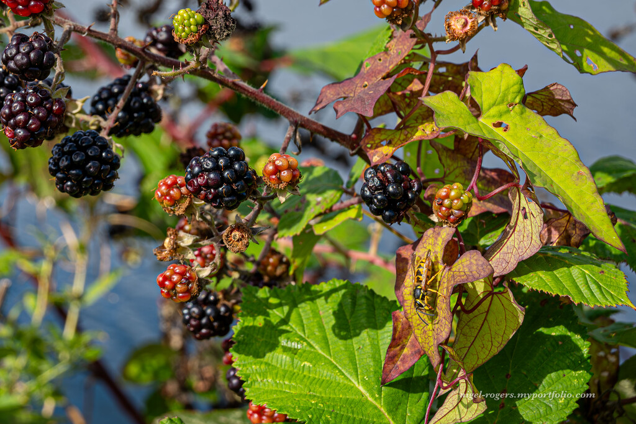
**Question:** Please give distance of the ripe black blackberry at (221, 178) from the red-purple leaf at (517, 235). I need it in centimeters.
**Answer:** About 9 cm apart.

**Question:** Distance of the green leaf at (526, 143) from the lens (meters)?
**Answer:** Close to 0.17 m.

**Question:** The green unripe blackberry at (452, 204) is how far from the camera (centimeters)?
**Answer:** 18 cm or so.

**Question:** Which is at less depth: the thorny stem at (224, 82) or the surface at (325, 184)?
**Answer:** The thorny stem at (224, 82) is the nearer one.

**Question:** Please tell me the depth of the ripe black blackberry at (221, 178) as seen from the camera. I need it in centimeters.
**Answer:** Roughly 19 cm.

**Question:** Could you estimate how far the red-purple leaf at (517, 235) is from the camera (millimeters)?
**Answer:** Around 182 mm.

